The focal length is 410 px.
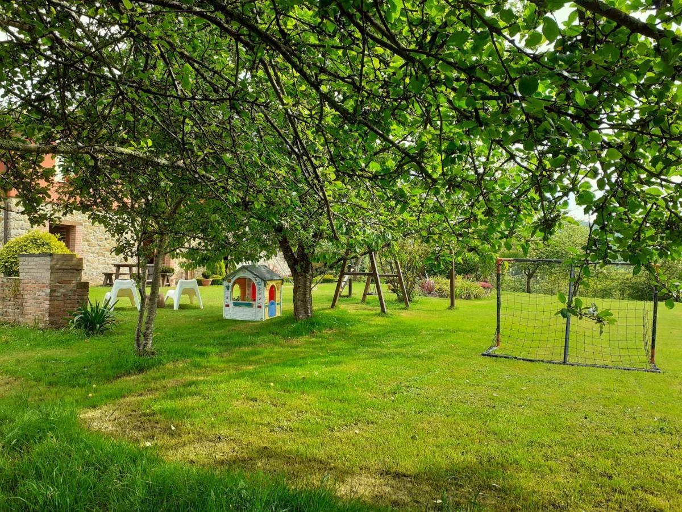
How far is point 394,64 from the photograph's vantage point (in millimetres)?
2225

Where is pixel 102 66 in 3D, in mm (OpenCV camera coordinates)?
(-2201, -1746, 3734)

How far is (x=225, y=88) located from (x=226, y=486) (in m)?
2.97

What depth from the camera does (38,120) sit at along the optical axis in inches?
149

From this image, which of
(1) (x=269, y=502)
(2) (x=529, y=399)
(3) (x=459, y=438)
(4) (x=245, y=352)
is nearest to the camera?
(1) (x=269, y=502)

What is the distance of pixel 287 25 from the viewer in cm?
255

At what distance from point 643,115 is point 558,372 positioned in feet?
19.4

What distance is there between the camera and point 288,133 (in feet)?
12.7

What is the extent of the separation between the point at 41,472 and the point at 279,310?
8593 mm

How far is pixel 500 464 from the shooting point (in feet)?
11.5

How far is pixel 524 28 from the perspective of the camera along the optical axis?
61.8 inches

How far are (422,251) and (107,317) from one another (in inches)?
401

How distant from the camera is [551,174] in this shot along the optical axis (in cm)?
221

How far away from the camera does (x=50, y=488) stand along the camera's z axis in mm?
2443

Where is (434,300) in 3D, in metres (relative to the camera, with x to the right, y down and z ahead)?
(4.07, 1.92, 17.64)

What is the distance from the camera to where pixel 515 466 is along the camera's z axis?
3471 millimetres

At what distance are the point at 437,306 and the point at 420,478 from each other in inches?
484

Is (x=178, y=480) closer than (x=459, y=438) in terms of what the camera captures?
Yes

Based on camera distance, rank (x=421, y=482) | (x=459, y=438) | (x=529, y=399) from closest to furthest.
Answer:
(x=421, y=482)
(x=459, y=438)
(x=529, y=399)

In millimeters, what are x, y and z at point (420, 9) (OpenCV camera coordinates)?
(432, -1342, 2209)

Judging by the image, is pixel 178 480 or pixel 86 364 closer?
pixel 178 480

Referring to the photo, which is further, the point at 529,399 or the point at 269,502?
the point at 529,399

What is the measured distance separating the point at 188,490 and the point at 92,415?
220cm
